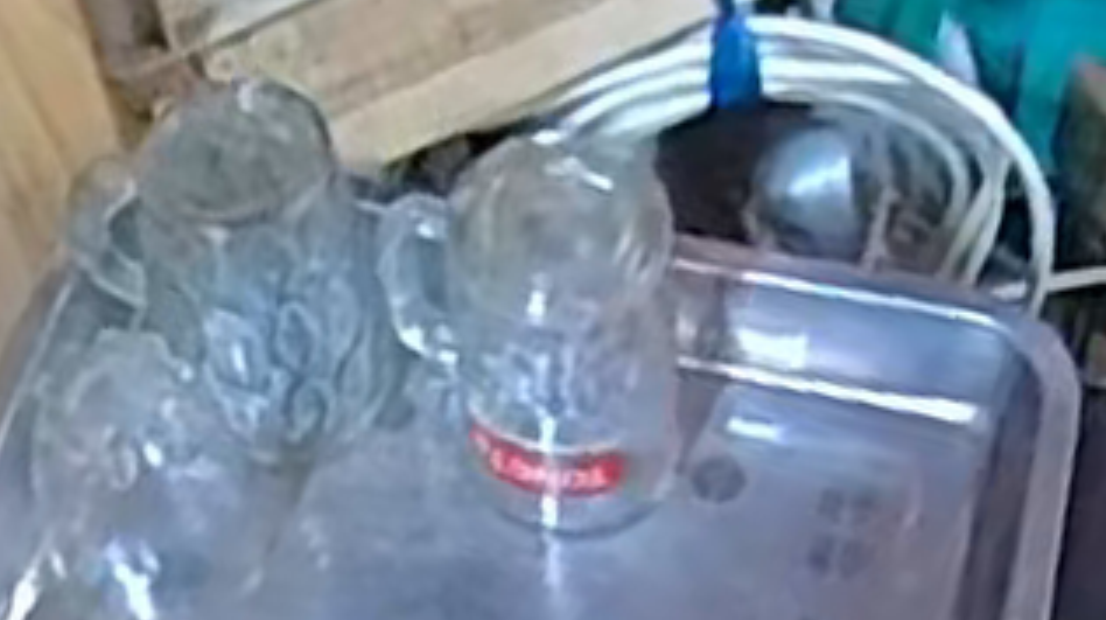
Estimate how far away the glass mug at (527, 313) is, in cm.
72.0
